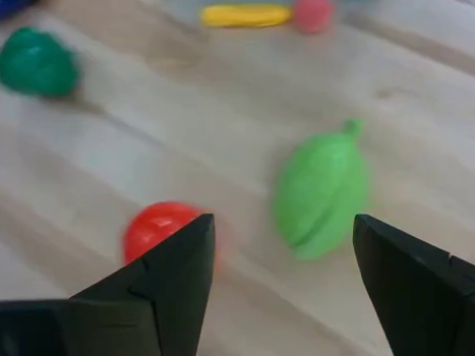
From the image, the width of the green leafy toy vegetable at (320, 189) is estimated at 2.0in.
